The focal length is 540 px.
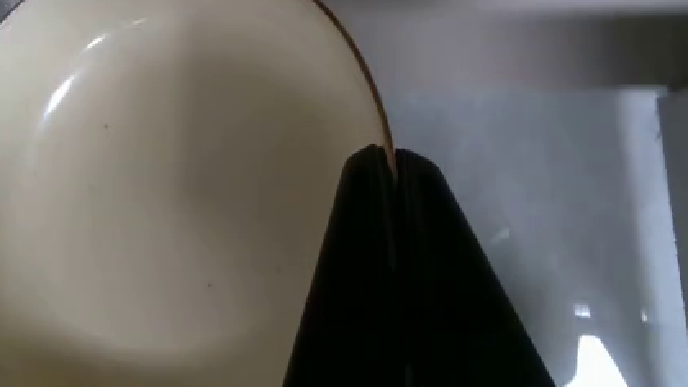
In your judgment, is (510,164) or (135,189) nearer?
(135,189)

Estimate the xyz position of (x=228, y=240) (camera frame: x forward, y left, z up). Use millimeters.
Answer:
(173, 37, -15)

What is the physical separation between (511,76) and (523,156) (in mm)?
152

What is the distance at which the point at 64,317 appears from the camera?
0.567 feet

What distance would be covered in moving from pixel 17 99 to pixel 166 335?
0.089m

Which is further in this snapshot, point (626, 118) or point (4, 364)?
point (626, 118)

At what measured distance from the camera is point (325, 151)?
15.9 cm

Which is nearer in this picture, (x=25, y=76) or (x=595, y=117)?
(x=25, y=76)

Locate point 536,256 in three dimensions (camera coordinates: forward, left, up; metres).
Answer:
(0.631, -0.226, -0.074)

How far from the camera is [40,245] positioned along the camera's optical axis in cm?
17.5

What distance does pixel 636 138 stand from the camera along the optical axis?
59.1cm

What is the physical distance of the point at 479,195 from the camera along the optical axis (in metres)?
0.640

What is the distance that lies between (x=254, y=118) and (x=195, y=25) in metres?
0.034

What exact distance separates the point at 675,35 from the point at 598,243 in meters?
0.248

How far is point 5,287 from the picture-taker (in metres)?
0.170

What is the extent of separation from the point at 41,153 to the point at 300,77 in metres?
0.090

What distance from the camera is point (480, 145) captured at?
634 mm

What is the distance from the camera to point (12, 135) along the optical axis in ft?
0.566

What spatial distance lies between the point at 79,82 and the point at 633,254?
0.605 metres

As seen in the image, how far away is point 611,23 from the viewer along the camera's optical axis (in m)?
0.470

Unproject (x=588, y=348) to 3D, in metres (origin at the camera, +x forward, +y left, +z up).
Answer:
(0.626, -0.285, -0.180)
